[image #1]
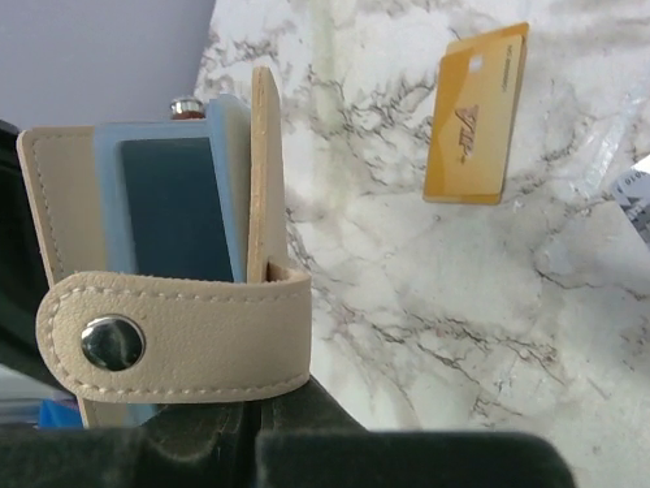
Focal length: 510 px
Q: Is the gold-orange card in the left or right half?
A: Right
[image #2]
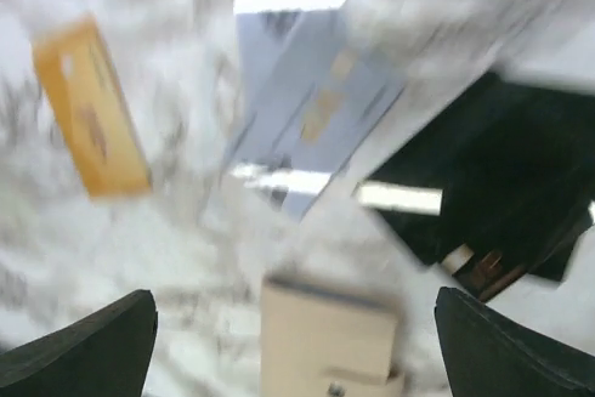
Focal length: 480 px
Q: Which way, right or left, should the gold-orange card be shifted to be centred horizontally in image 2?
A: Right
